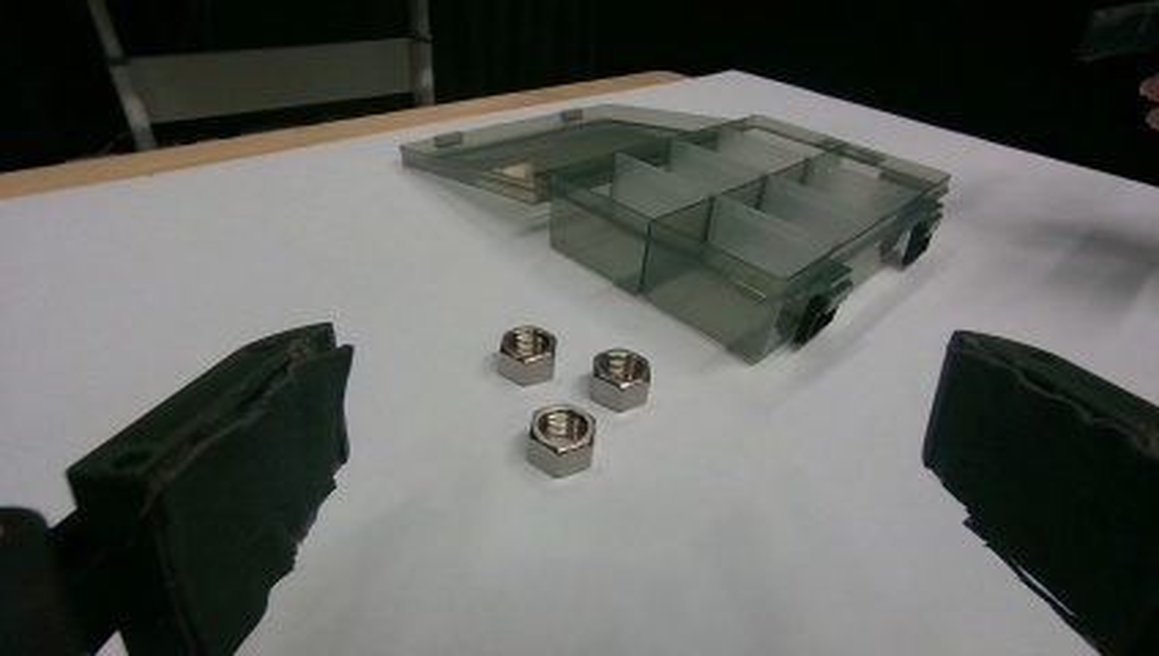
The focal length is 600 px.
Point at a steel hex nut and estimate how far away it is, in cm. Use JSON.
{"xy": [528, 343], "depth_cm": 23.2}
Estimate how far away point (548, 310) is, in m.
0.264
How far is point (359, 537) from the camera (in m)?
0.167
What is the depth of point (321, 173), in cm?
36.3
